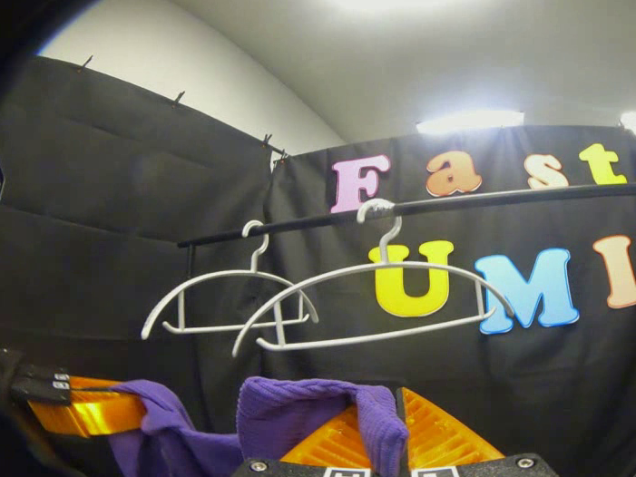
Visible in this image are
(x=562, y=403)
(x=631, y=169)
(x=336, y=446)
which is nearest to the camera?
(x=336, y=446)

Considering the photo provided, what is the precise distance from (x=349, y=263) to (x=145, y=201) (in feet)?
2.794

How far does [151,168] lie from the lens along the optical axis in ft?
3.141

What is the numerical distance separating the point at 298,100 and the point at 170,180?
5.687 feet

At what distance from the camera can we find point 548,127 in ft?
3.107

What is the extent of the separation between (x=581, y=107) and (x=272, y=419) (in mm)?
3374

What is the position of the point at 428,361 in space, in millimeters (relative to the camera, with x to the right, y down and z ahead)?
(343, 458, 817)

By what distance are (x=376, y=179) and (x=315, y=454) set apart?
4.106 feet

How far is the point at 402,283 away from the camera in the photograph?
1018 millimetres

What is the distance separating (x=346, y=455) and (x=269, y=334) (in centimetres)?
115.3

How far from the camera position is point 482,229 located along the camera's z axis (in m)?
0.966

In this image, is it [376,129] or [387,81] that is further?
[376,129]

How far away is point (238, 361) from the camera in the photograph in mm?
1011

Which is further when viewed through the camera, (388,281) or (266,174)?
(266,174)

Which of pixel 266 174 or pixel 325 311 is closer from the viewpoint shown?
pixel 325 311

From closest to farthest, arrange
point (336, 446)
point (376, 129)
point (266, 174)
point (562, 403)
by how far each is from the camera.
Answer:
point (336, 446), point (562, 403), point (266, 174), point (376, 129)

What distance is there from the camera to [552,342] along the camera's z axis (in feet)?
2.146

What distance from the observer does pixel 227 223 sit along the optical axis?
1.197 metres

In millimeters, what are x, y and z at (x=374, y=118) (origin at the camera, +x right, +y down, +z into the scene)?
(497, -1377, 2657)

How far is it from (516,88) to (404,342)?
8.438 ft

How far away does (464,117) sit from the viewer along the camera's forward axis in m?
2.436

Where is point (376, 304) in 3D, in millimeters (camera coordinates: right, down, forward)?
(210, 273, 1019)

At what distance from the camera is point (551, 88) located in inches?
64.14
